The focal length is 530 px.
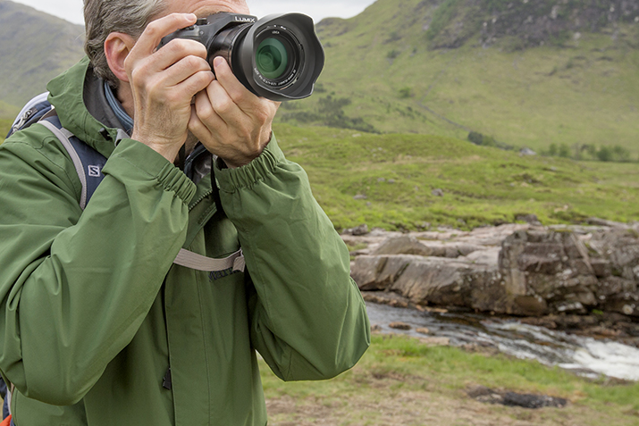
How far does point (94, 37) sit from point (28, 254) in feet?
2.75

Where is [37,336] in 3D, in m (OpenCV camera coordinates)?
(-0.63, 0.28, 1.15)

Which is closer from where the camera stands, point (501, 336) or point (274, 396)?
point (274, 396)

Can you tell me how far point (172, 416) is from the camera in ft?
4.76

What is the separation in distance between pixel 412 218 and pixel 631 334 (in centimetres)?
2391

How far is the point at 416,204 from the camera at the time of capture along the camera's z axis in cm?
4798

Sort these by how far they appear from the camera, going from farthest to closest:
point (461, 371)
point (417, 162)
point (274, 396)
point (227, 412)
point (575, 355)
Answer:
1. point (417, 162)
2. point (575, 355)
3. point (461, 371)
4. point (274, 396)
5. point (227, 412)

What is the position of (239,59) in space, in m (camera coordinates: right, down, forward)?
(-0.20, -0.39, 1.34)

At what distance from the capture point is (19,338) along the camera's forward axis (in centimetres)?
118

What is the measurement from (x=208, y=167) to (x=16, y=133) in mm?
543

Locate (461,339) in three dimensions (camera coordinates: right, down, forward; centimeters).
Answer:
(377, 339, 1467)

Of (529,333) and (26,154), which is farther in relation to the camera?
(529,333)

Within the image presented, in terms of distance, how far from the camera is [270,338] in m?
1.63

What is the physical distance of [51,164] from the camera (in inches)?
54.2

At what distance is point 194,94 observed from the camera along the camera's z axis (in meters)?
1.31

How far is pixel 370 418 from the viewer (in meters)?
7.55

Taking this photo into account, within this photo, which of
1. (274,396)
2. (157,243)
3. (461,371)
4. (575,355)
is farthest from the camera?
(575,355)

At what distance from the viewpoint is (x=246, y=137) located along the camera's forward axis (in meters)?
1.39

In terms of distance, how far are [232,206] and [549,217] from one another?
44972 mm

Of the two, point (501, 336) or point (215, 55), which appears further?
point (501, 336)

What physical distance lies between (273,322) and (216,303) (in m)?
0.19

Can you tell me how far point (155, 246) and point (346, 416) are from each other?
22.8ft

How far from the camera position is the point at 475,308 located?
18165mm
